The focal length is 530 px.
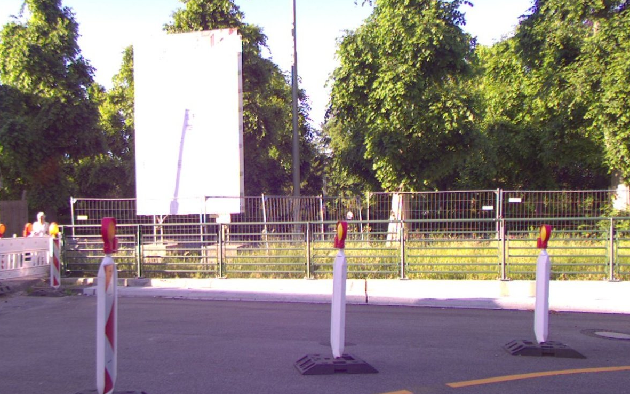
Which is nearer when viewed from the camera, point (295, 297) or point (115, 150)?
point (295, 297)

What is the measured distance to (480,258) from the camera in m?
12.2

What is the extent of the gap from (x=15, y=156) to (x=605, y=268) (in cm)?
1803

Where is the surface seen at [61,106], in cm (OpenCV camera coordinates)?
(-922, -319, 1837)

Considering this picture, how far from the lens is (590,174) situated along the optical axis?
41651 millimetres

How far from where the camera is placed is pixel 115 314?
8422 millimetres

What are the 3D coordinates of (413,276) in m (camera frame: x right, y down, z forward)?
(2.02, 1.62, 11.43)

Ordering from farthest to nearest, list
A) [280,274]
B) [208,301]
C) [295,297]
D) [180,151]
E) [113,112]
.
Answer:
1. [113,112]
2. [180,151]
3. [280,274]
4. [295,297]
5. [208,301]

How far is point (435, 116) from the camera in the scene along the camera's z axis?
16775 millimetres

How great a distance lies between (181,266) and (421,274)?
5523 mm

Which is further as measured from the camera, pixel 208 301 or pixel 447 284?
pixel 447 284

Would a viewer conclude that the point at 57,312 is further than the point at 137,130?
No

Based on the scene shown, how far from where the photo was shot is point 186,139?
14.4m

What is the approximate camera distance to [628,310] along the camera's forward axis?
33.4 feet

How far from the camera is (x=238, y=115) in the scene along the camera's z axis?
1463cm

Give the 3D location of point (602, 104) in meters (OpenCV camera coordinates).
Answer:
(8.58, -2.63, 17.56)

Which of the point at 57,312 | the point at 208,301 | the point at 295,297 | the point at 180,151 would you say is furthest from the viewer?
the point at 180,151

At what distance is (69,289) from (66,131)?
32.5ft

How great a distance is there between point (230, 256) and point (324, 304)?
11.8 feet

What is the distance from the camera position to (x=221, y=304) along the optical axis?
985cm

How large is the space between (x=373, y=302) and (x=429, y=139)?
9.48 metres

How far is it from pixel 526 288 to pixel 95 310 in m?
8.38

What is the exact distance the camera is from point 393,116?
57.0 feet
